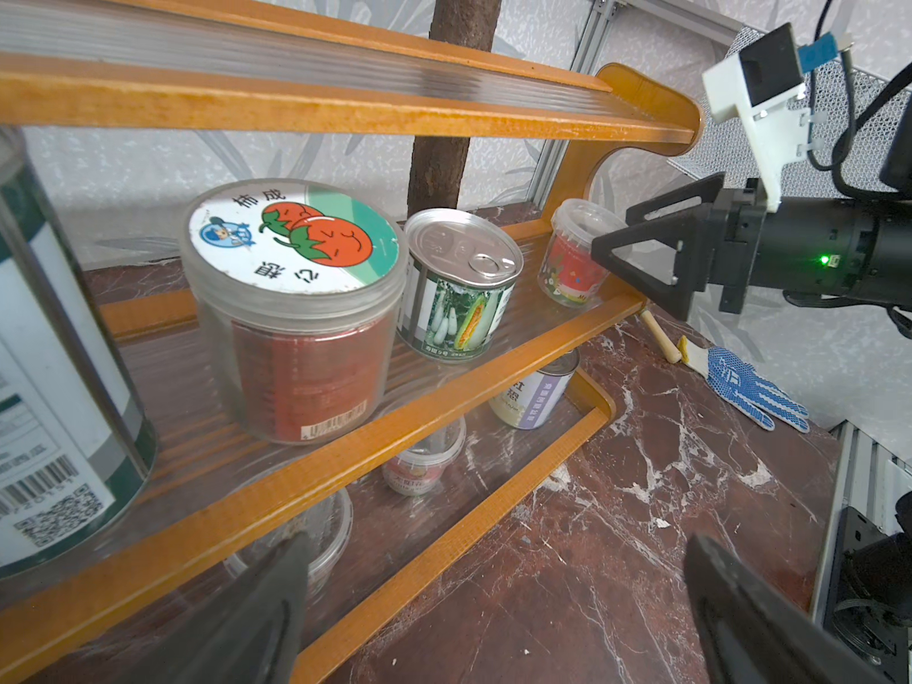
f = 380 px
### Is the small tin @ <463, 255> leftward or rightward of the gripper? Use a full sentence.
Measured against the claw, the small tin @ <463, 255> lies left.

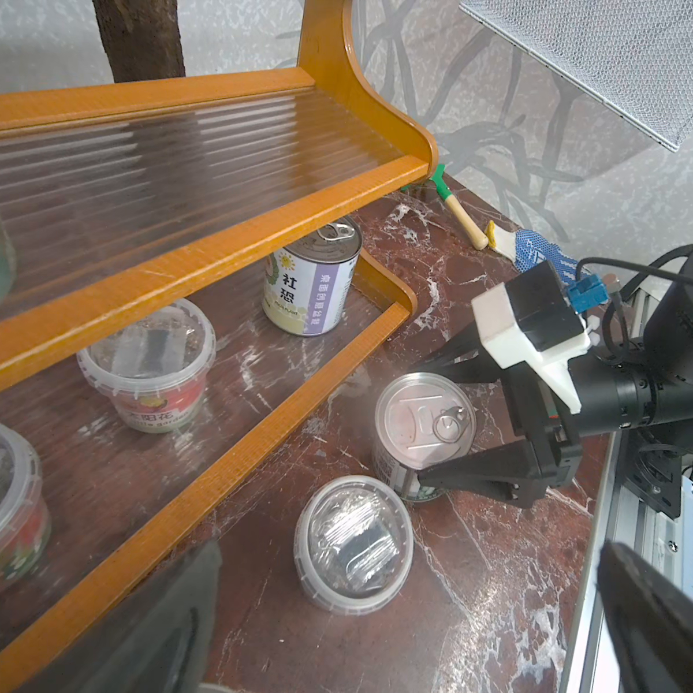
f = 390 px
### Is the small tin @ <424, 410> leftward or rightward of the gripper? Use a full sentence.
Measured against the claw, the small tin @ <424, 410> lies right.

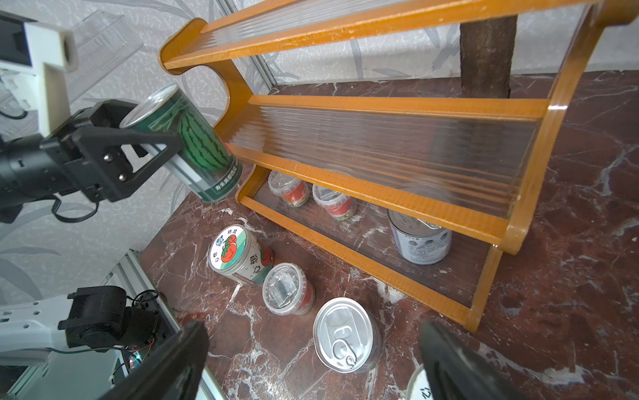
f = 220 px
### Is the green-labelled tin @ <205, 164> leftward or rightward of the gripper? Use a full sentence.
Measured against the claw, the green-labelled tin @ <205, 164> lies left.

